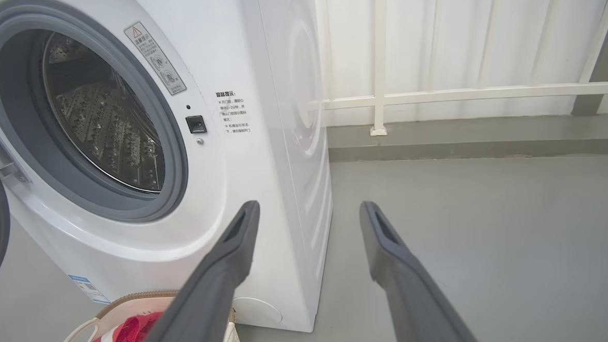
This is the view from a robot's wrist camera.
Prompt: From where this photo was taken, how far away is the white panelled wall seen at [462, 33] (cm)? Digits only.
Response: 86.0

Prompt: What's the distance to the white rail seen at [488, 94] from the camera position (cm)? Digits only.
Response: 91.5

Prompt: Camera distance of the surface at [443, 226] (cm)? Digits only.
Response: 68.8

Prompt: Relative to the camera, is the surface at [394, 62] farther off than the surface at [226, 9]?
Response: yes

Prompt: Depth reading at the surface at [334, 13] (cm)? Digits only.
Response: 86.6

